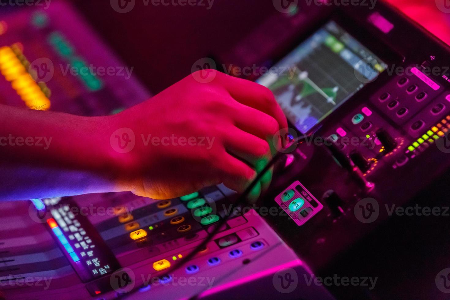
Do you know how wide the blue light strip @ (65, 243) is? Report lengths in centimeters. Reply in plain English.
About 0.7 cm.
Q: distance between the blue light strip @ (65, 243) and the touchscreen display @ (321, 75)? Report lengths in centimeters. Reply in plain English.
Estimated: 33.4 cm.
Work out how far the touchscreen display @ (321, 75) is from the camera's viewpoint. Report lengths in centimeters. Reply in plain English.
Looks like 64.8 cm.
